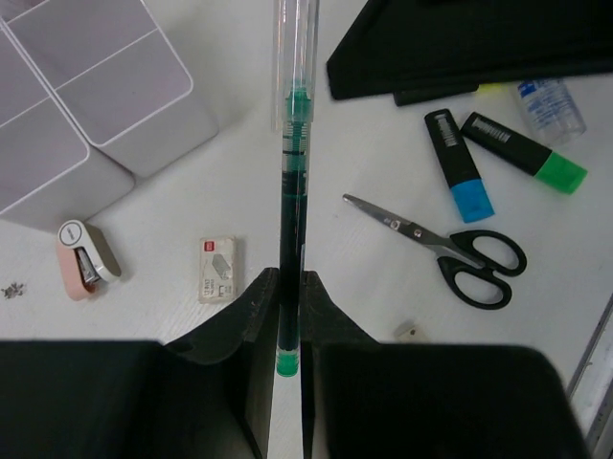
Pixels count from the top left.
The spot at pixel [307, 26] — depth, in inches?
4.5 in
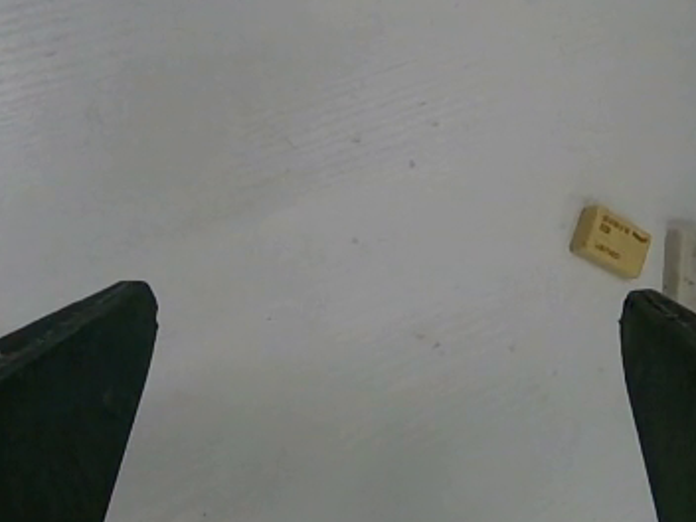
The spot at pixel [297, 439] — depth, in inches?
11.4 in
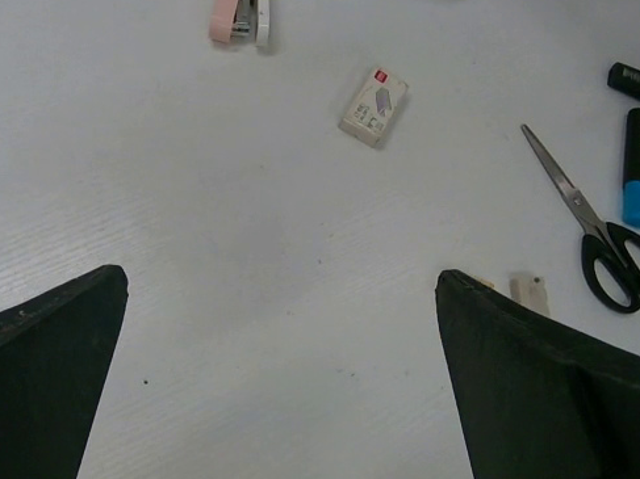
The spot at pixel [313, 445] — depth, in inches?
11.9 in
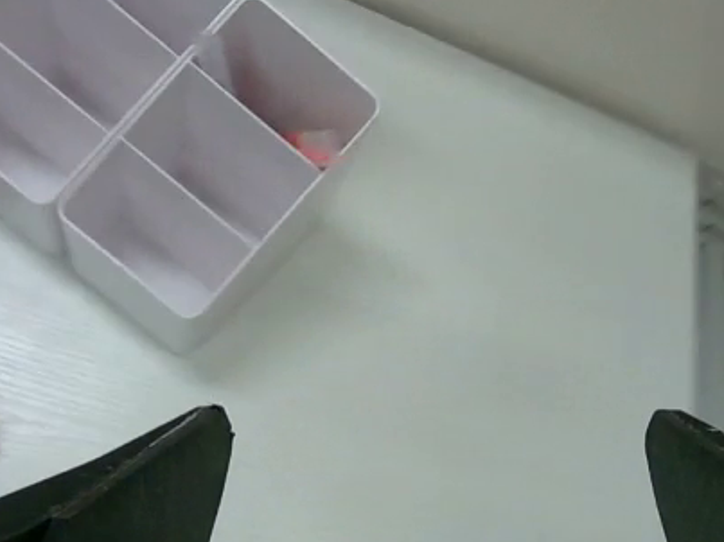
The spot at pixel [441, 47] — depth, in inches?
24.2 in
